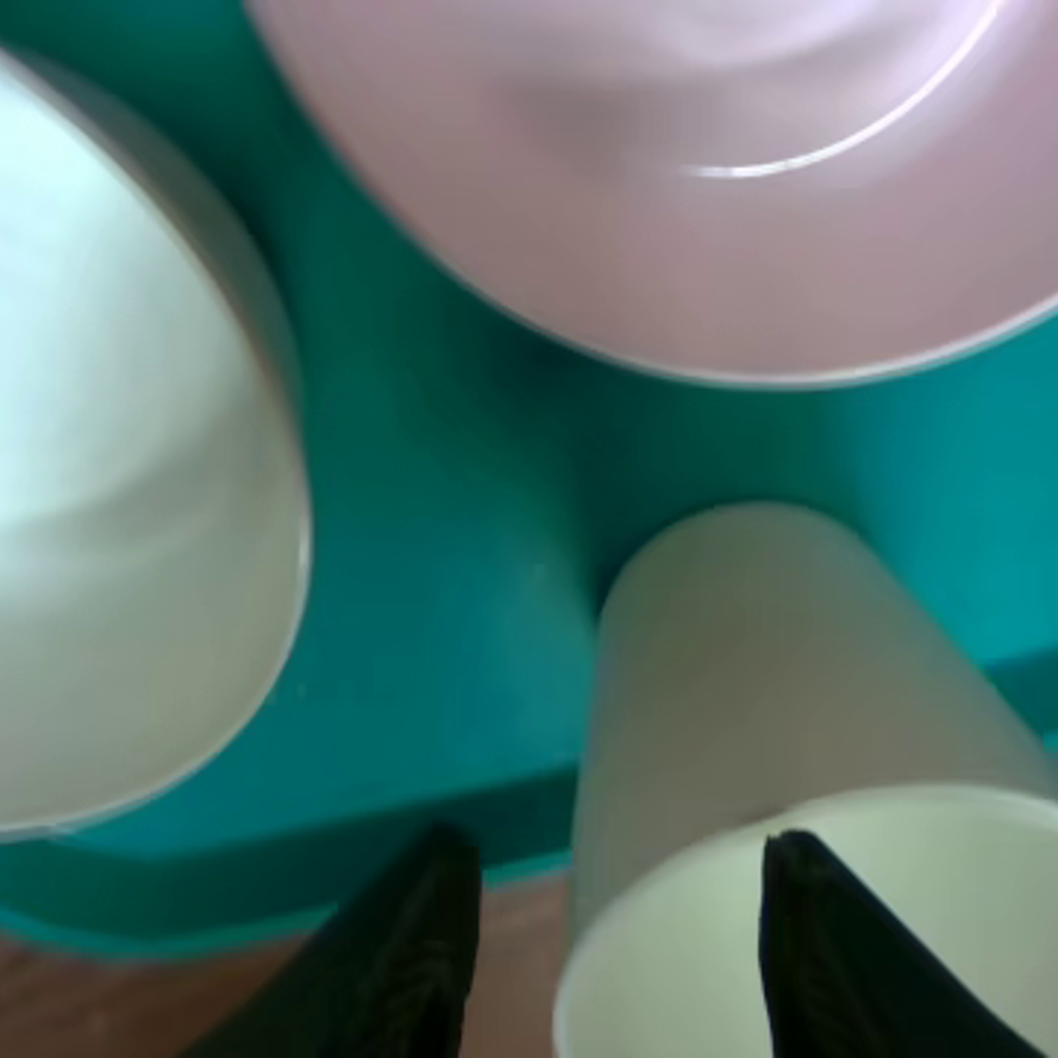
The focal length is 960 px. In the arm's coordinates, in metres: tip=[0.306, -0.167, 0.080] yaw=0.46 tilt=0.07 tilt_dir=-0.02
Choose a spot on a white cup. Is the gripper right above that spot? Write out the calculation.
White cup: pixel (800, 715)
Where the gripper would land: (590, 490)
Error right in the image ≈ 0.023 m
Error up in the image ≈ 0.004 m
Image right, in the arm's axes = (cos(yaw), sin(yaw)) = (cos(0.46), sin(0.46)) = (0.896, 0.444)
Image up, in the arm's axes = (-sin(yaw), cos(yaw)) = (-0.444, 0.896)
Move = error right × image right + error up × image up = 0.023 × (0.896, 0.444) + 0.004 × (-0.444, 0.896) = (0.019, 0.014) m
New position = tip + move = (0.306, -0.167) + (0.019, 0.014) = (0.325, -0.153) m
Length of the move = √(0.019² + 0.014²) = 0.024 m
Lined up (within 0.02 m)? 0.024 ≥ 0.02, so no
